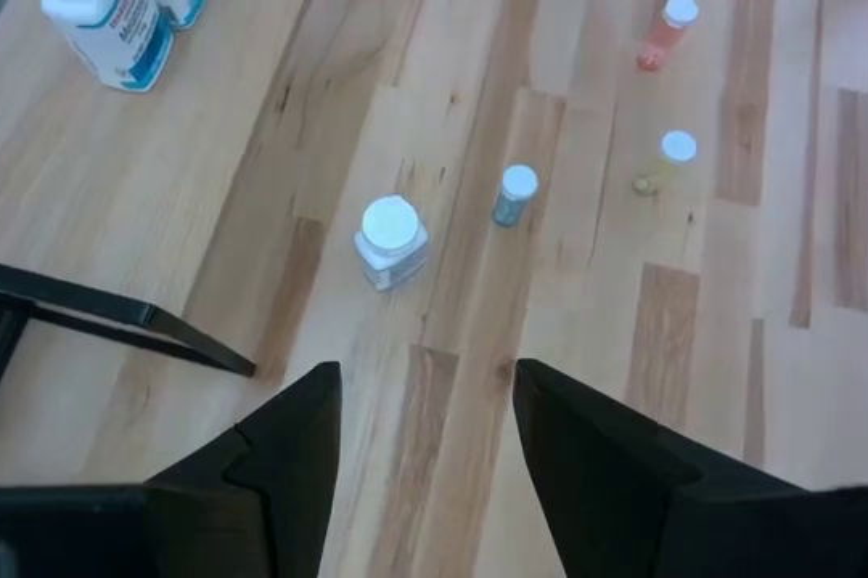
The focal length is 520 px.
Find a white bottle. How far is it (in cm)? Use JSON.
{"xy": [391, 241], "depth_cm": 35.8}
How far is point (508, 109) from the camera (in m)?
0.483
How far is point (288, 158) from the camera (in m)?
0.476
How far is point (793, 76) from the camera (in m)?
0.483
